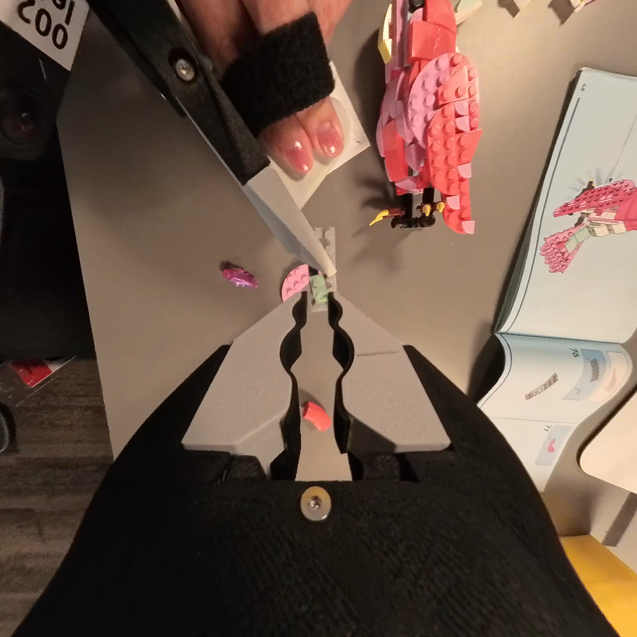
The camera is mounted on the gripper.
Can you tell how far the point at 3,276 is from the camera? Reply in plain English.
The point at 3,276 sits about 11.0 in away.

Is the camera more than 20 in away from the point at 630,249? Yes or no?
No.

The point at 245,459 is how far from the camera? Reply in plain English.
Looks like 2.4 in.

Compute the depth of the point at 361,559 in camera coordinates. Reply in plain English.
It's roughly 1.7 in from the lens.

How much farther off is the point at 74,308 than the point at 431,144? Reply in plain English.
6.1 in more distance.

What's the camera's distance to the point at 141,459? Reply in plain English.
It's 2.4 in away.

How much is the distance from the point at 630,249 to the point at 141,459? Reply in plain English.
~13.9 in

